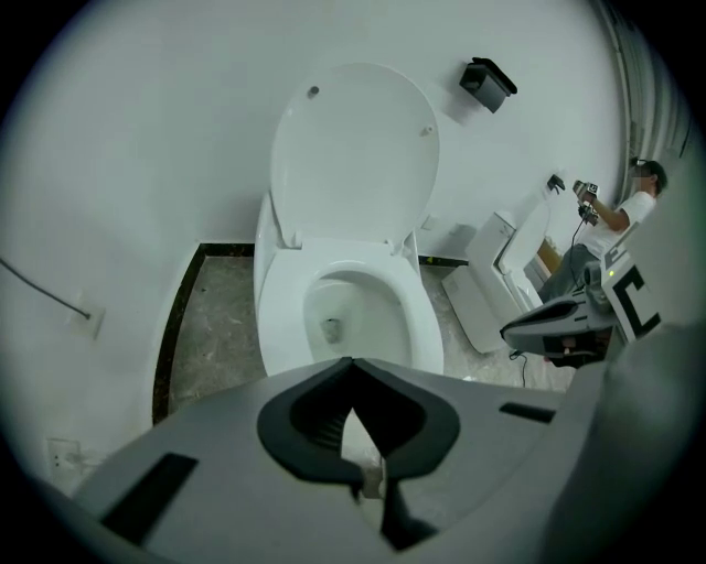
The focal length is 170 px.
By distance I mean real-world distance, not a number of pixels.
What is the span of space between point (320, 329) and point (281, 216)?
35.2 cm

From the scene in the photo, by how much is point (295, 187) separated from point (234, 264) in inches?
26.73

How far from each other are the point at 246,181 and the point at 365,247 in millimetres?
562

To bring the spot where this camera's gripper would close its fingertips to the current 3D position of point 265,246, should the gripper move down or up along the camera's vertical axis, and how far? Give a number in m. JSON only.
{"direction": "up", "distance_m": 0.121}

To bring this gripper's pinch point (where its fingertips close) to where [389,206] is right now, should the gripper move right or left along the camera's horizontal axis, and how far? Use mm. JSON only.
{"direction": "right", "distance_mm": 83}

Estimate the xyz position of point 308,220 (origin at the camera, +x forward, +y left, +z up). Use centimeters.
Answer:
(35.7, 10.0, 13.1)

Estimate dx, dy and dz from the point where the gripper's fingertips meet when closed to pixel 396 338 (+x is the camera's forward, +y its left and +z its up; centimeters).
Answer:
(30.4, -10.7, -10.4)

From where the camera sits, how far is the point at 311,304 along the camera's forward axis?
44.8cm

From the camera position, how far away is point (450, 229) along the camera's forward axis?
97.2 cm

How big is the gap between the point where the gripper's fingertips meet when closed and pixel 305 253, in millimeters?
290

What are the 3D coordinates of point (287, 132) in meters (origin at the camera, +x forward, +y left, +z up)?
(0.232, 0.118, 0.264)

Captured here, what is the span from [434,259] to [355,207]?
3.354ft

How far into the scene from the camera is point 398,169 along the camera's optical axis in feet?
1.081

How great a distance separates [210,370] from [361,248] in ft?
2.297

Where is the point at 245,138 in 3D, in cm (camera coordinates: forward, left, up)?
(42.3, 37.8, 49.8)

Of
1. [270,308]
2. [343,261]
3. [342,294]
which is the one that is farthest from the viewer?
[342,294]

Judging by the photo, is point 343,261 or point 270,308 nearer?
point 270,308

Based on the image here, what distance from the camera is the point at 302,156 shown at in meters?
0.270

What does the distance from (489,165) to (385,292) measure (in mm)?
917

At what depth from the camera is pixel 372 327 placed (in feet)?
1.587

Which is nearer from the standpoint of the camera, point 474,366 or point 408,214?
point 408,214

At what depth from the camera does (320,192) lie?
32.5 cm

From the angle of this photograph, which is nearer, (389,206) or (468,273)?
(389,206)

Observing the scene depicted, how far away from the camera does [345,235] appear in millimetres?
404

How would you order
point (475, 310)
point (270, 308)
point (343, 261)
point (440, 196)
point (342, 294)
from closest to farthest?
point (270, 308) → point (343, 261) → point (342, 294) → point (440, 196) → point (475, 310)

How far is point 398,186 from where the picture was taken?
1.165 ft

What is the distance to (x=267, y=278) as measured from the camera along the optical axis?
0.299 metres
